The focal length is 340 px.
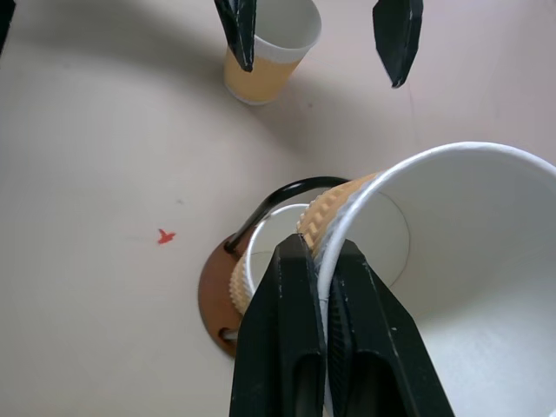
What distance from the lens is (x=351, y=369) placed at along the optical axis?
6.0 centimetres

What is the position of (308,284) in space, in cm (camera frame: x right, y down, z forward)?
(0.7, 1.5, 6.7)

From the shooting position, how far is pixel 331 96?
1.168 ft

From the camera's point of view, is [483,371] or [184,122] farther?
[184,122]

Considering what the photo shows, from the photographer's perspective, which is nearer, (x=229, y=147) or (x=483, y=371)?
(x=483, y=371)

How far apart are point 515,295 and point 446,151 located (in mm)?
64

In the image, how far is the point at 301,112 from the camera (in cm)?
33.7

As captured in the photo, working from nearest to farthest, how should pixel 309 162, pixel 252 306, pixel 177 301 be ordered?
pixel 252 306 < pixel 177 301 < pixel 309 162

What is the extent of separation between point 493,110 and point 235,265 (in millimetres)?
422

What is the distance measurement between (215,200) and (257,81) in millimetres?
103

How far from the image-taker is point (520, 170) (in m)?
0.075

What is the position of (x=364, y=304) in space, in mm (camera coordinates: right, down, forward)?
(17, 18, 65)

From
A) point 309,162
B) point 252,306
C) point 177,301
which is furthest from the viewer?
point 309,162

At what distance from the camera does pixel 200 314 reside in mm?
244

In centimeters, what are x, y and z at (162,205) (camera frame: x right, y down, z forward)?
(-8.5, -0.3, 26.2)

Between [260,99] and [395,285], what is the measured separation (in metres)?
0.217

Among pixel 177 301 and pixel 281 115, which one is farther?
pixel 281 115

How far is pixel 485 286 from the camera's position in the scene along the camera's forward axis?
0.366 feet

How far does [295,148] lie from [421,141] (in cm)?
16.3

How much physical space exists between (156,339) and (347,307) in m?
0.206

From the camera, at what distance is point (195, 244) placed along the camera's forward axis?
0.262 metres

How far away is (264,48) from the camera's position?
24.5 centimetres

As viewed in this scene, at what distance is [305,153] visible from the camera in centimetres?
32.4
